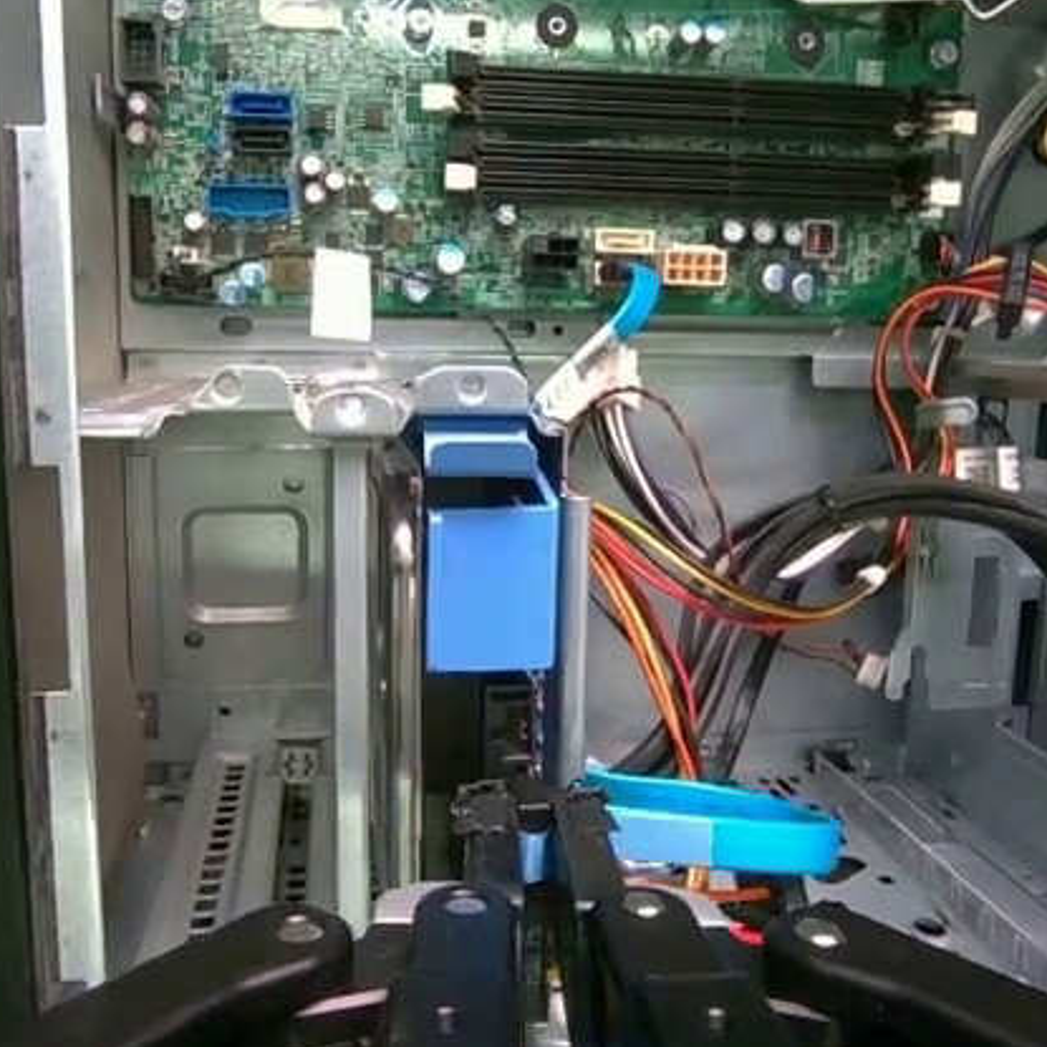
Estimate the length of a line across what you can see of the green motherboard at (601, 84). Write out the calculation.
Physical span ≈ 23.9 cm
Edges: (122, 84), (954, 84)
Span in pixels = 954 - 122 = 832 px
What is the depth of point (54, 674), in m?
0.138
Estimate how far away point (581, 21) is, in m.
0.280
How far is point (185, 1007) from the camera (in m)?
0.091
